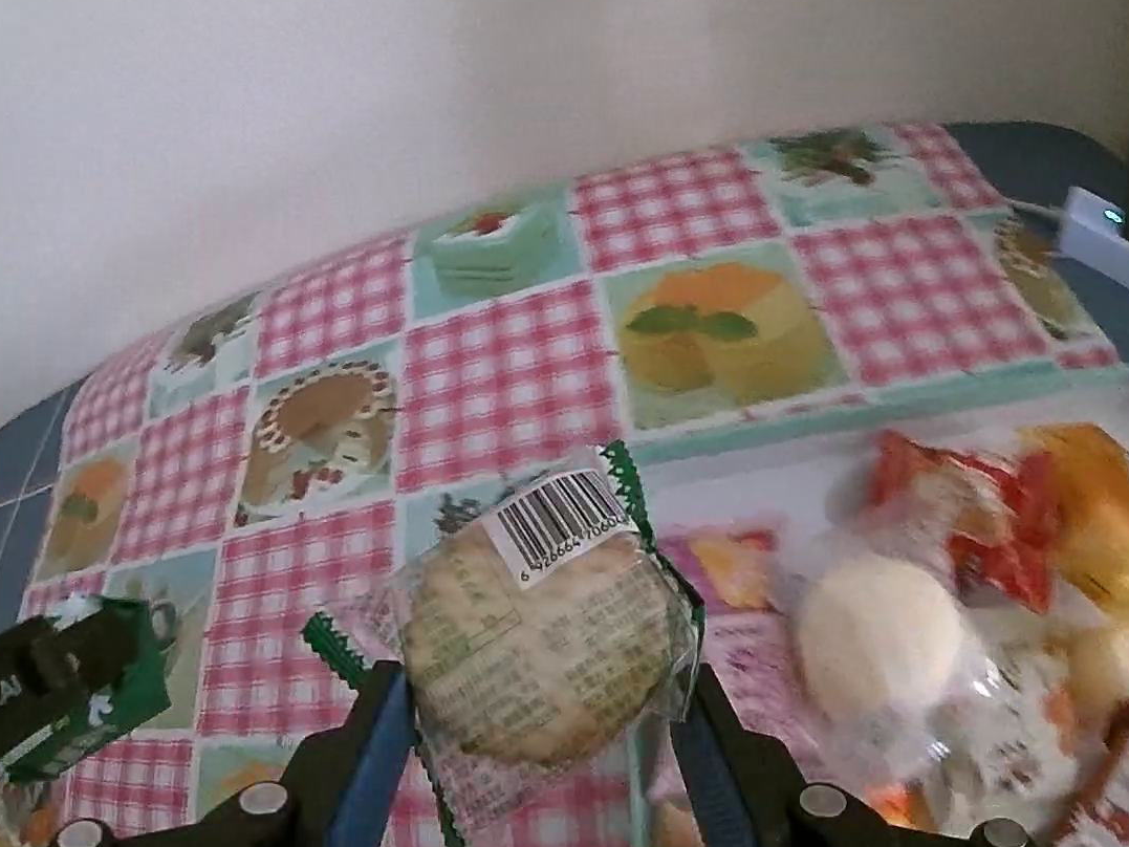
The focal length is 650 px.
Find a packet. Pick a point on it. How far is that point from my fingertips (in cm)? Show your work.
Where the fingertips would meet: at (540, 683), depth ≈ 12.9 cm
Packet: at (543, 626), depth ≈ 10.9 cm
Forward = object depth − fingertip depth = 10.9 − 12.9 = -2.0 cm
Right of the fingertips ≈ 0.0 cm
Down from the fingertips ≈ -1.6 cm
Straight-line distance = √(forward² + right² + down²) = √((-2.0)² + 0.0² + (-1.6)²) = 2.6 cm
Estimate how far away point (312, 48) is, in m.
0.348
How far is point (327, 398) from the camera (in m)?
0.396
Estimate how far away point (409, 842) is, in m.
0.243
